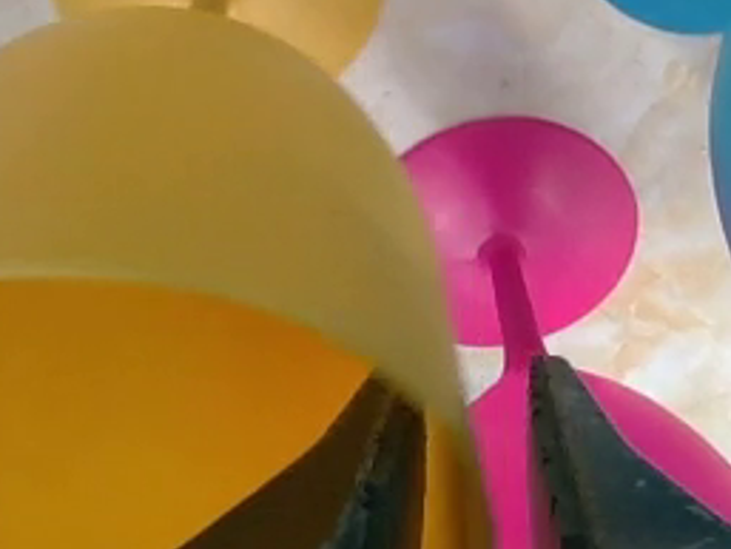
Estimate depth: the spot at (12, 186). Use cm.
10.9 cm.
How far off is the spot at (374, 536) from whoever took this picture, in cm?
9.1 cm.
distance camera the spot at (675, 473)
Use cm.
18.6 cm.
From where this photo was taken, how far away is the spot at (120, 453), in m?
0.171 m.
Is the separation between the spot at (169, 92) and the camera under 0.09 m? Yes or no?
No.
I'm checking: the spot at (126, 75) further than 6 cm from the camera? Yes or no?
Yes.
